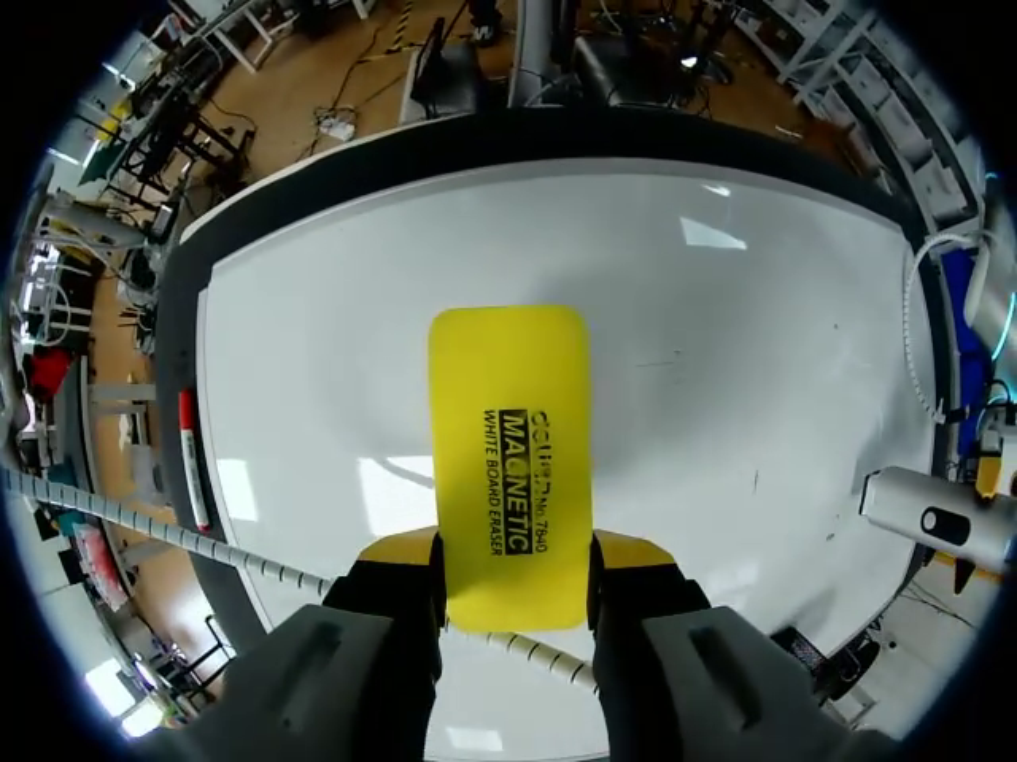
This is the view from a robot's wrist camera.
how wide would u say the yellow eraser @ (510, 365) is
4.3cm
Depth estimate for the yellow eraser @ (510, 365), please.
9.2cm
